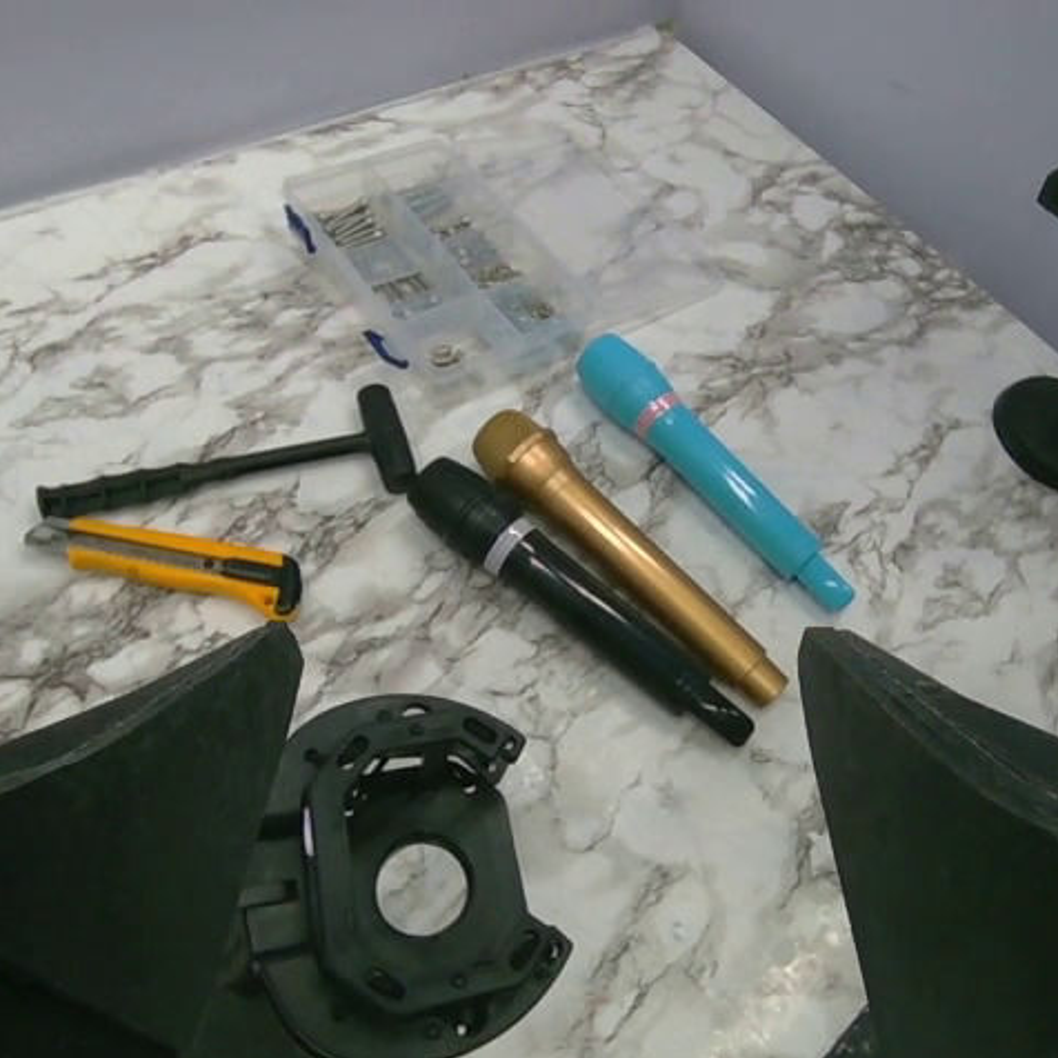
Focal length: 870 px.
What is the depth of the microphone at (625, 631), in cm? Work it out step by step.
Actual span ≈ 23.2 cm
Endpoints: (419, 477), (752, 726)
Span in pixels = sqrt((752 - 419)^2 + (726 - 477)^2) = 416 px
Depth = focal length * actual span / span in pixels = 870 * 23.2 / 416 = 48.5 cm
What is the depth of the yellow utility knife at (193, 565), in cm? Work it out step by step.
Actual span ≈ 14.4 cm
Endpoints: (37, 526), (300, 592)
Span in pixels = sqrt((300 - 37)^2 + (592 - 526)^2) = 271 px
Depth = focal length * actual span / span in pixels = 870 * 14.4 / 271 = 46.2 cm
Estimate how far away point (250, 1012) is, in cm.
36.7
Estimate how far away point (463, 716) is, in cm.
28.1
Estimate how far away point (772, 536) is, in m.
0.54
